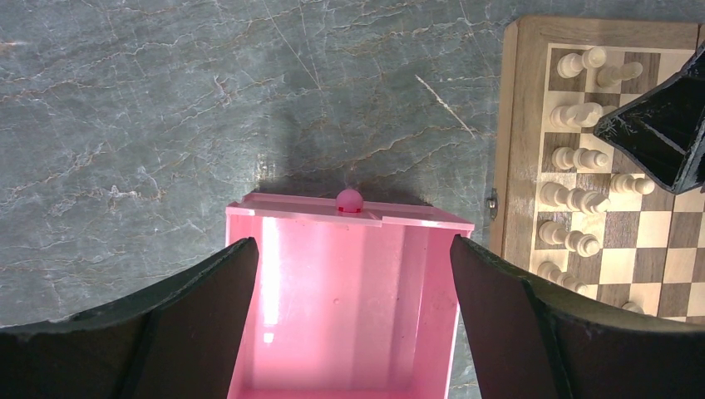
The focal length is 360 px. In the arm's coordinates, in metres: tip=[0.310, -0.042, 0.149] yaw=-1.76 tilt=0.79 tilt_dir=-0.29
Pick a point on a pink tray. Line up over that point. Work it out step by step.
Pink tray: pixel (348, 338)
Where the gripper would land: (343, 221)
Error right in the image ≈ 0.010 m
Error up in the image ≈ -0.110 m
Image right, in the arm's axes = (cos(yaw), sin(yaw)) = (cos(-1.76), sin(-1.76)) = (-0.188, -0.982)
Image up, in the arm's axes = (-sin(yaw), cos(yaw)) = (0.982, -0.188)
Move = error right × image right + error up × image up = 0.010 × (-0.188, -0.982) + (-0.110) × (0.982, -0.188) = (-0.110, 0.011) m
New position = tip + move = (0.310, -0.042) + (-0.110, 0.011) = (0.200, -0.031) m
Length of the move = √((-0.110)² + 0.011²) = 0.111 m
Lined up before the move (within 0.02 m)? 0.111 ≥ 0.02, so no
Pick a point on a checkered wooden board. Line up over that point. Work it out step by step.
Checkered wooden board: pixel (644, 270)
Where the gripper would land: (343, 221)
Error right in the image ≈ 0.256 m
Error up in the image ≈ -0.054 m
Image right, in the arm's axes = (cos(yaw), sin(yaw)) = (cos(-1.76), sin(-1.76)) = (-0.188, -0.982)
Image up, in the arm's axes = (-sin(yaw), cos(yaw)) = (0.982, -0.188)
Move = error right × image right + error up × image up = 0.256 × (-0.188, -0.982) + (-0.054) × (0.982, -0.188) = (-0.101, -0.241) m
New position = tip + move = (0.310, -0.042) + (-0.101, -0.241) = (0.209, -0.283) m
Length of the move = √((-0.101)² + (-0.241)²) = 0.261 m
Lined up before the move (within 0.02 m)? 0.261 ≥ 0.02, so no
